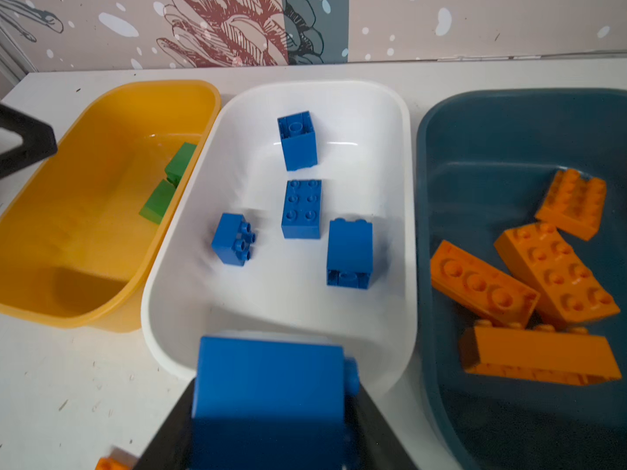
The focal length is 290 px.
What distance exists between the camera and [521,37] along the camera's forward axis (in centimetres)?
37.4

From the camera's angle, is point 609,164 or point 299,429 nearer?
point 299,429

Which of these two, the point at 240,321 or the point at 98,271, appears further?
the point at 98,271

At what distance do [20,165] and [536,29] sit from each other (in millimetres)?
502

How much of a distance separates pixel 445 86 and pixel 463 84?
19 mm

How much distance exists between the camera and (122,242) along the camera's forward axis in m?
0.274

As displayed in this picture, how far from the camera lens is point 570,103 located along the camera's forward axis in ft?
0.773

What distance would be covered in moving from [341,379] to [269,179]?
9.48 inches

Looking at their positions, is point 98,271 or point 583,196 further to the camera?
point 98,271

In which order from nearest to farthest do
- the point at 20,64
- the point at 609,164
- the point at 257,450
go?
the point at 257,450 → the point at 609,164 → the point at 20,64

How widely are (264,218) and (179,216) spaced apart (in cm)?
8.6

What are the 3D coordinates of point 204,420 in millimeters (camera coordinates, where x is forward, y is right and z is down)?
(72, -28, 43)

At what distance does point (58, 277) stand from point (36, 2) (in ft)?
1.545

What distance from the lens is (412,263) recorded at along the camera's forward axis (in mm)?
176

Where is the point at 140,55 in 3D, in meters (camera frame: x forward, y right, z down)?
(0.461, -0.298, -0.290)

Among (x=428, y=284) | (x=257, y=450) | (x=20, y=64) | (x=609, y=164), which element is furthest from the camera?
(x=20, y=64)

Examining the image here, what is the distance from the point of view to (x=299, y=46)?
416 mm

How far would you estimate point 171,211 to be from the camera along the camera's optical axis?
208mm

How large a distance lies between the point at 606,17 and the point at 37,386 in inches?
25.44

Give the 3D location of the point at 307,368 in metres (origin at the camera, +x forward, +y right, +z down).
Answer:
(0.078, -0.002, 0.032)

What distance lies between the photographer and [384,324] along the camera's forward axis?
20.1 centimetres

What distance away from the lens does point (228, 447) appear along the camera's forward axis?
7.2cm

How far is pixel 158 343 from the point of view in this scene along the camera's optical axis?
0.162 m
